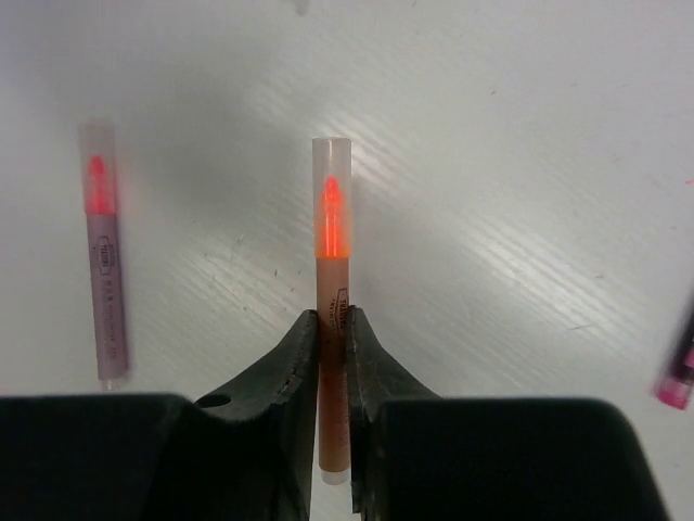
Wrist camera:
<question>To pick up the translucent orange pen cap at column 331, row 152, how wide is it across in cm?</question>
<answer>1.2 centimeters</answer>
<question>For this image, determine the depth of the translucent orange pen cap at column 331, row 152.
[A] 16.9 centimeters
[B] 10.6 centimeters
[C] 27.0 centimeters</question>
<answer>[A] 16.9 centimeters</answer>
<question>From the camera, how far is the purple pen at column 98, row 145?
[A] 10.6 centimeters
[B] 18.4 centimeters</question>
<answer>[B] 18.4 centimeters</answer>
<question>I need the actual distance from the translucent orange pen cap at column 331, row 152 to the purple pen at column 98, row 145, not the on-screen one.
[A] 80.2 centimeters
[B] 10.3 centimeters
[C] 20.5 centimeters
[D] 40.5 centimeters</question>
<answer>[B] 10.3 centimeters</answer>
